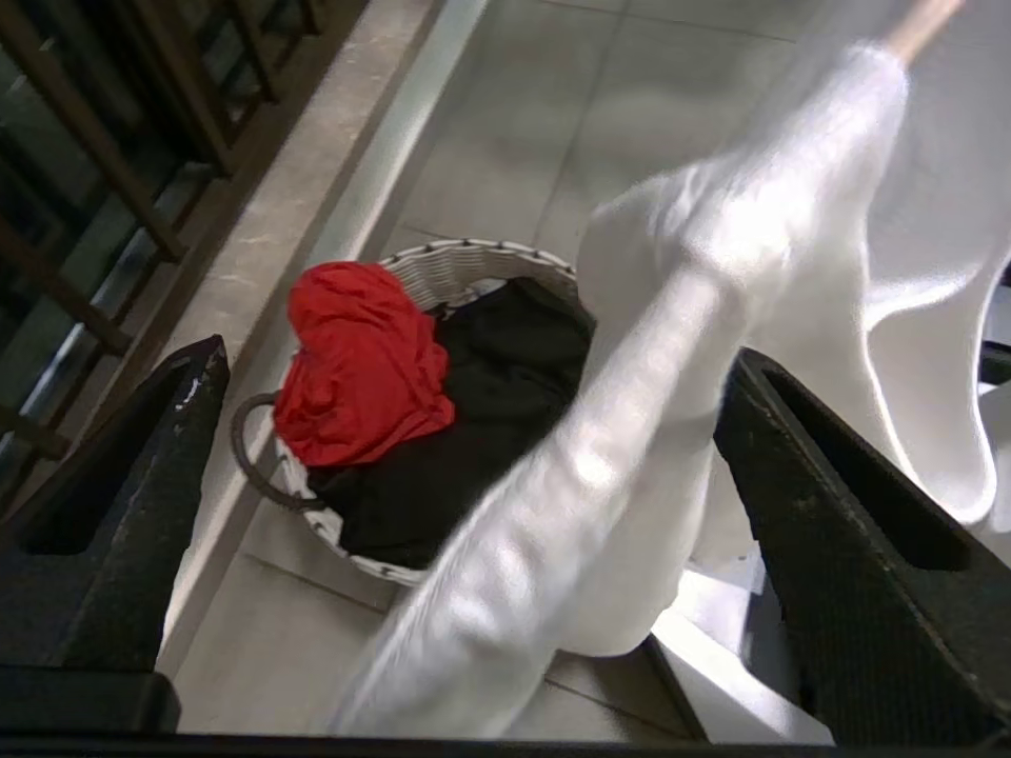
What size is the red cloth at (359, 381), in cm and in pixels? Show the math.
True span: about 20.0 cm
Endpoints: (347, 262), (368, 461)
Span in the image = sqrt((368 - 347)^2 + (461 - 262)^2) = 200 px
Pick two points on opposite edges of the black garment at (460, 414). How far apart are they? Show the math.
True span: about 32.4 cm
Endpoints: (345, 549), (559, 300)
Span in the image = sqrt((559 - 345)^2 + (549 - 300)^2) = 328 px
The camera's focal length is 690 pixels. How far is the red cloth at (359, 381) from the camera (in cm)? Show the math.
Depth = focal length * true span / span in the image = 690 * 20.0 / 200 = 69.0 cm
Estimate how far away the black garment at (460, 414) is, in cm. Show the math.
Depth = focal length * true span / span in the image = 690 * 32.4 / 328 = 68.2 cm
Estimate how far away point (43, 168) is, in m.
0.641
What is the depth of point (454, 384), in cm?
67.6
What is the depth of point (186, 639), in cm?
88.4
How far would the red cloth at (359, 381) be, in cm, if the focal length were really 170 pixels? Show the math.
Depth = focal length * true span / span in the image = 170 * 20.0 / 200 = 17.0 cm
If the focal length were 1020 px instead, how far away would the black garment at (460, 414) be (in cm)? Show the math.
Depth = focal length * true span / span in the image = 1020 * 32.4 / 328 = 100.8 cm
